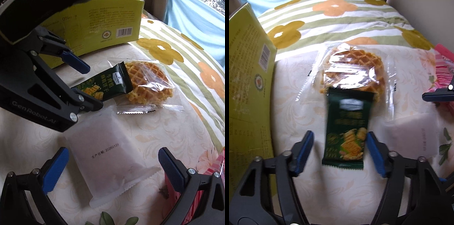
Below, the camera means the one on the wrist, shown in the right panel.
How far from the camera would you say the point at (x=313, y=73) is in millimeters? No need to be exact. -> 153mm
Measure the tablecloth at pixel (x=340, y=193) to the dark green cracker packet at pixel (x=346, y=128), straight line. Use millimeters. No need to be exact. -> 103mm
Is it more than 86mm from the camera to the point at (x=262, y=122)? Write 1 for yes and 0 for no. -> 1
